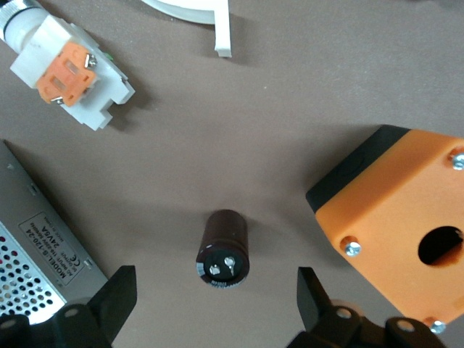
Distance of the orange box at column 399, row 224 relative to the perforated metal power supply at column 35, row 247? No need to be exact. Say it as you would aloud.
two hundred millimetres

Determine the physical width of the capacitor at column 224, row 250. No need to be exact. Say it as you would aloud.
twenty-seven millimetres

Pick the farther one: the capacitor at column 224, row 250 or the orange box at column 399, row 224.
the capacitor

